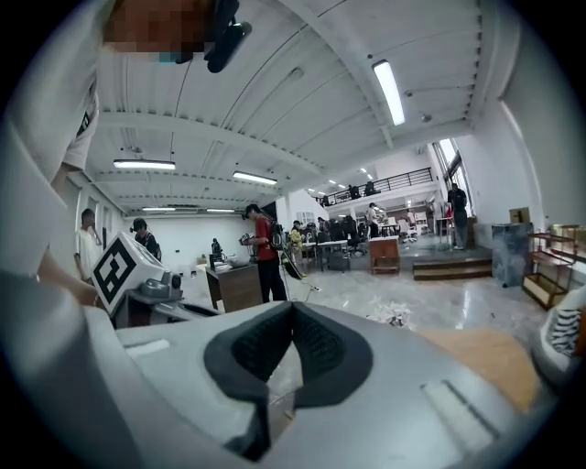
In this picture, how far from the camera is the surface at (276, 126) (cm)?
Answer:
197.2 centimeters
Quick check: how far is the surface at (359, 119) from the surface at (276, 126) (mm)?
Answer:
1441 millimeters
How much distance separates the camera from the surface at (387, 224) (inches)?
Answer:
173.5 inches
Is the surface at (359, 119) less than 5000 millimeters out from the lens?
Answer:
yes
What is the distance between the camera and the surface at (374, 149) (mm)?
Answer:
2681 millimeters
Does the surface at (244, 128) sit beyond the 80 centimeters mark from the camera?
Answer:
yes
